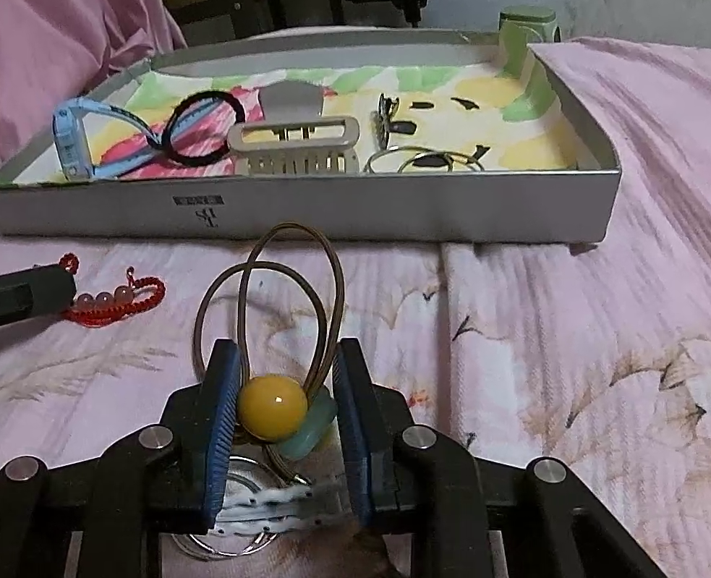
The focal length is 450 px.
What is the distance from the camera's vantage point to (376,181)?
16.3cm

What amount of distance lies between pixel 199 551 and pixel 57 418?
0.064 metres

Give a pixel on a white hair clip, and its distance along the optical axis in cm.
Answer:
[278, 504], 10.6 cm

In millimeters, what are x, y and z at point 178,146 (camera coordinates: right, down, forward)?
(-116, -94, 266)

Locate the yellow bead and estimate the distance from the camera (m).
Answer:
(274, 406), 0.107 m

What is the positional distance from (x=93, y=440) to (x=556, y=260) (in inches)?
6.86

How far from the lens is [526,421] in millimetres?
116

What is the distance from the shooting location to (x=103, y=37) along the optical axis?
26.73 inches

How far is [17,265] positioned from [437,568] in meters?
0.233

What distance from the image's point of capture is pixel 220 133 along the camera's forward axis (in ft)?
0.901

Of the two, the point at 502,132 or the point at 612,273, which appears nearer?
the point at 612,273

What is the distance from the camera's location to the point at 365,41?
13.37 inches

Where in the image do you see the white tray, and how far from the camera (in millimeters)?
(299, 215), 178 millimeters

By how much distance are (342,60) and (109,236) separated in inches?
10.02

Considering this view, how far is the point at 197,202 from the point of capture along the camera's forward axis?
0.579 ft

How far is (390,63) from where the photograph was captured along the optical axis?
343mm

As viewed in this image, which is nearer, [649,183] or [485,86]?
[649,183]

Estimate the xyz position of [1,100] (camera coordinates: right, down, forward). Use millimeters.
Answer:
(-569, -300, 506)

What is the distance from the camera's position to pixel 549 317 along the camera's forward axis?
0.468ft

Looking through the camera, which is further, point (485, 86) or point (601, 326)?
point (485, 86)
